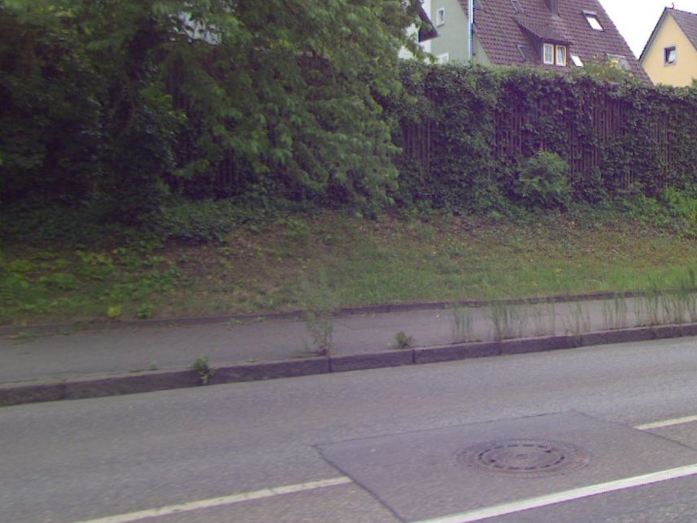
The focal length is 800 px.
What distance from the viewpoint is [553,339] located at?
30.6 feet

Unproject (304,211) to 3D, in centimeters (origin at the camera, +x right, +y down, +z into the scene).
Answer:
(-71, -85, 1434)

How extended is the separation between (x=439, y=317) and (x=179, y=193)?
5912 mm

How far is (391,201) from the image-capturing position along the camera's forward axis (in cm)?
1540

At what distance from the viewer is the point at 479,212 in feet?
50.0

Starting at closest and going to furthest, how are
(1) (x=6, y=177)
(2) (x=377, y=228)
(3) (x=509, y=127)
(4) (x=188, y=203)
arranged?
(1) (x=6, y=177) < (4) (x=188, y=203) < (2) (x=377, y=228) < (3) (x=509, y=127)

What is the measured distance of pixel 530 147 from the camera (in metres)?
16.7

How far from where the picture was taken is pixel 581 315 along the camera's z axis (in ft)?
32.2

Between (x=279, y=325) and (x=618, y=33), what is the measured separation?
3832 centimetres

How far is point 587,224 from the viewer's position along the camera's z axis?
15.6 meters

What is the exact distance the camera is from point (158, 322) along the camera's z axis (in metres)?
9.77

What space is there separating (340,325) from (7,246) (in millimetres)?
4810

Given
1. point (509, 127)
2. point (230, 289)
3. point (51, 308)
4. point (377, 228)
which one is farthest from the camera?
point (509, 127)

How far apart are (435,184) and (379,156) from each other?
270 centimetres

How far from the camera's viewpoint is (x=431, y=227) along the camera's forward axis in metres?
14.4

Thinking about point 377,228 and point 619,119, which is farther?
point 619,119

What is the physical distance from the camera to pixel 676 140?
18.1m

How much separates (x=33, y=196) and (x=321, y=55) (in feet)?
14.6

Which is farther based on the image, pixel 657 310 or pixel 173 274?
pixel 173 274

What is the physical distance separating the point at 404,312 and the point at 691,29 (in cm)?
4383

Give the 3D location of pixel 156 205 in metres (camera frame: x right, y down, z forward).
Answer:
(-2.74, -0.82, 12.66)

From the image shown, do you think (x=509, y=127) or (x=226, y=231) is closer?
(x=226, y=231)

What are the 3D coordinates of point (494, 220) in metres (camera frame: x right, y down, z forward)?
(2.77, -0.74, 15.14)
